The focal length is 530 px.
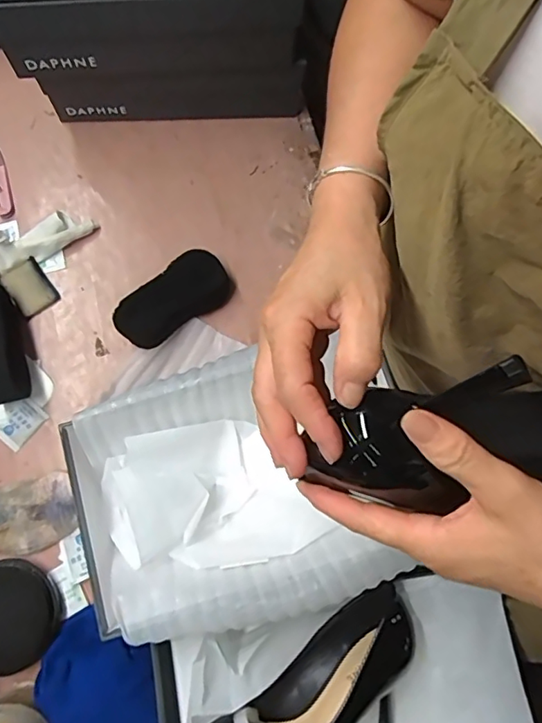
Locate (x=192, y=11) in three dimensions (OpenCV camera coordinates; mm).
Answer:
(-73, -324, 450)

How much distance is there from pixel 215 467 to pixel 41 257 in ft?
0.997

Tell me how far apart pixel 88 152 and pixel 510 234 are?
53.1cm

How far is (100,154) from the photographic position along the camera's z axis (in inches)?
24.03

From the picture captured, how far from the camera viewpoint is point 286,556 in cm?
46.4

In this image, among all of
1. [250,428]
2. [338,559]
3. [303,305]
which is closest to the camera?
[303,305]

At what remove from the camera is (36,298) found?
0.563 meters

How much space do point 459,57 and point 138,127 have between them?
1.622 feet

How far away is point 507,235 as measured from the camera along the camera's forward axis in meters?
0.247

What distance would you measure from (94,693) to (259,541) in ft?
0.644

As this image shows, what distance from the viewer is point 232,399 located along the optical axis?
1.623 ft

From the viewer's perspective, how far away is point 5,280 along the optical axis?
557mm

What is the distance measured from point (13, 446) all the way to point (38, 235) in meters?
0.229

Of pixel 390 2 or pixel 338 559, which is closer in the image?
pixel 390 2

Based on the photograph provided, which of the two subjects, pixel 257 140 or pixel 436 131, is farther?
pixel 257 140

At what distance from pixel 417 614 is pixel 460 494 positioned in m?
0.285

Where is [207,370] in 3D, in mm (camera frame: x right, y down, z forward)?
(-61, 6, 480)

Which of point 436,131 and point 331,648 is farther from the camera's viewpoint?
point 331,648

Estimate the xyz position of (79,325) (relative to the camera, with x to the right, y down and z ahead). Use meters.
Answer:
(-0.216, -0.042, 0.567)

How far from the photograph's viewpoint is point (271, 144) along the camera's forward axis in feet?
2.044

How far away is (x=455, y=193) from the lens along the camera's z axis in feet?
0.804

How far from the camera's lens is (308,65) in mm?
548

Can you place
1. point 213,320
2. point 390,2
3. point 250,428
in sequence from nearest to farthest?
1. point 390,2
2. point 250,428
3. point 213,320
